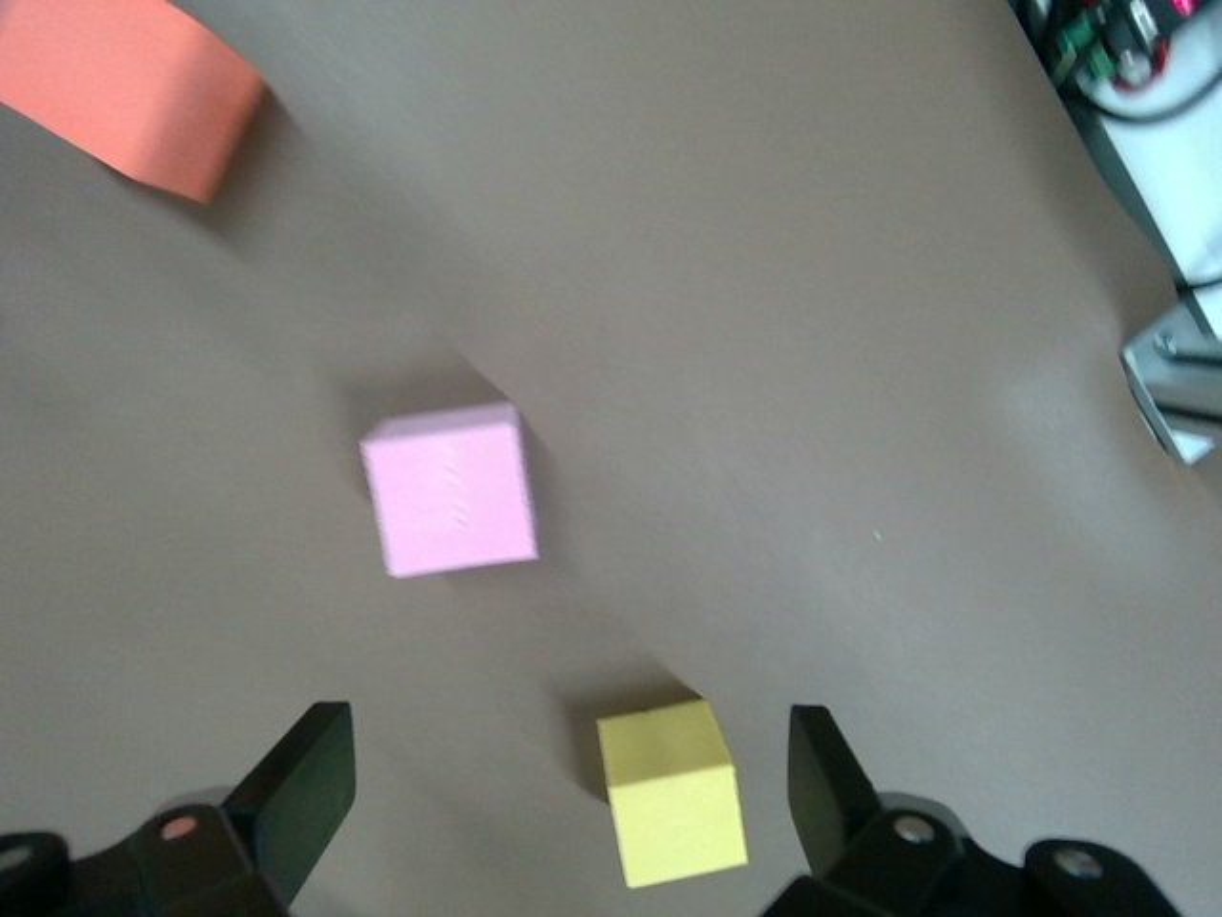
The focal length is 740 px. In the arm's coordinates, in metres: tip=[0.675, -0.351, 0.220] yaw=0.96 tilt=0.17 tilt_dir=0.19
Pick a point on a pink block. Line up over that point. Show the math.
Pink block: pixel (447, 469)
Going straight down, the gripper lands at: (542, 499)
Gap right in the image ≈ -0.041 m
Gap up in the image ≈ 0.030 m
Image right, in the arm's axes = (cos(yaw), sin(yaw)) = (cos(0.96), sin(0.96)) = (0.574, 0.819)
Image up, in the arm's axes = (-sin(yaw), cos(yaw)) = (-0.819, 0.574)
Move = gap right · image right + gap up · image up = -0.041 · (0.574, 0.819) + 0.030 · (-0.819, 0.574) = (-0.048, -0.016) m
Target = tip + move = (0.675, -0.351) + (-0.048, -0.016) = (0.627, -0.367) m
Length of the move = √((-0.048)² + (-0.016)²) = 0.051 m
Lined up already (within 0.02 m)? 0.051 ≥ 0.02, so no
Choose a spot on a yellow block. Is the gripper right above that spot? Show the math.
Yellow block: pixel (673, 784)
Going straight down, the gripper lands at: (542, 499)
Gap right in the image ≈ 0.056 m
Gap up in the image ≈ -0.130 m
Image right, in the arm's axes = (cos(yaw), sin(yaw)) = (cos(0.96), sin(0.96)) = (0.574, 0.819)
Image up, in the arm's axes = (-sin(yaw), cos(yaw)) = (-0.819, 0.574)
Move = gap right · image right + gap up · image up = 0.056 · (0.574, 0.819) + (-0.130) · (-0.819, 0.574) = (0.139, -0.029) m
Target = tip + move = (0.675, -0.351) + (0.139, -0.029) = (0.814, -0.380) m
Length of the move = √(0.139² + (-0.029)²) = 0.142 m
Lined up (within 0.02 m)? 0.142 ≥ 0.02, so no
